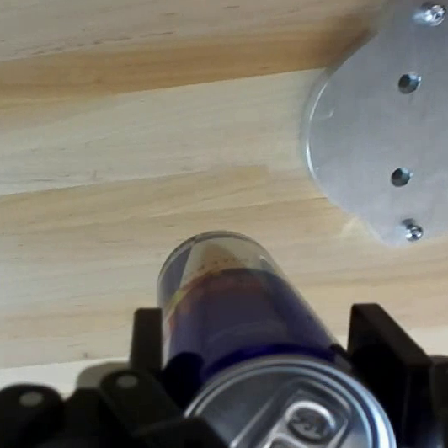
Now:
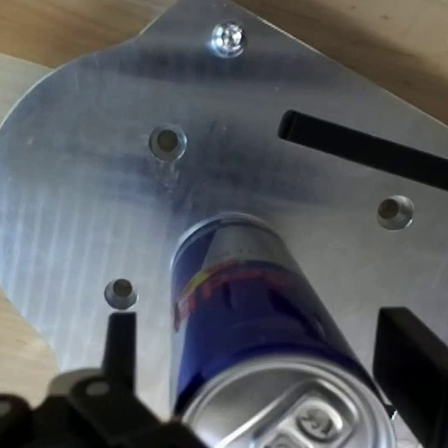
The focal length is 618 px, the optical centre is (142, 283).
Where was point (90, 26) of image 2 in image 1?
[339, 35]
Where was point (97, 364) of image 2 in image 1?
[394, 223]
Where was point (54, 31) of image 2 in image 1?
[319, 47]
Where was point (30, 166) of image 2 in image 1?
[333, 128]
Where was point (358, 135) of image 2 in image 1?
out of view
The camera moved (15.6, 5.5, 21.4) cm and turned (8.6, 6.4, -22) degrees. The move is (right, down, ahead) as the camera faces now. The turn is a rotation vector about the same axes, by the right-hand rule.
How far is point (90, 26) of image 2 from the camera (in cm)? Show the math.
In image 1: (339, 35)
Lens distortion: small
Corrected for the turn = (339, 35) rotated by (-8.6, -6.4, 22) degrees = (316, 213)
Disparity in x = 316 - 90 = 226 px
Pixels from centre = 316 - 142 = 174 px
Depth = (focal length × move right - pixels from centre × move ahead) / disparity = (618 × 15.6 - 174 × 21.4) / 226 = (9640.8 - 3723.6) / 226 = 5917.2 / 226 = 26.2 cm
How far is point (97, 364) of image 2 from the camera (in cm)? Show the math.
In image 1: (394, 223)
Lens distortion: small
Corrected for the turn = (394, 223) rotated by (-8.6, -6.4, 22) degrees = (306, 397)
Disparity in x = 306 - 97 = 209 px
Pixels from centre = 306 - 142 = 164 px
Depth = (focal length × move right - pixels from centre × move ahead) / disparity = (618 × 15.6 - 164 × 21.4) / 209 = (9640.8 - 3509.6) / 209 = 6131.2 / 209 = 29.3 cm
